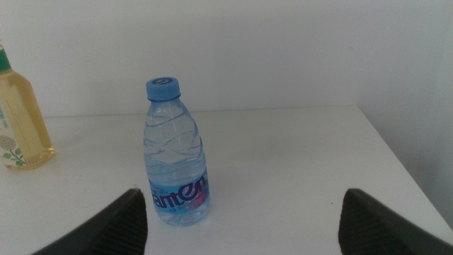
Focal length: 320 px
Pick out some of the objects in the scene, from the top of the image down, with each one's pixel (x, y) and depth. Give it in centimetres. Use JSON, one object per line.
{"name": "yellow liquid bottle", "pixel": [25, 143], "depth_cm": 48.3}
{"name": "clear plastic water bottle", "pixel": [175, 161], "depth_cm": 32.6}

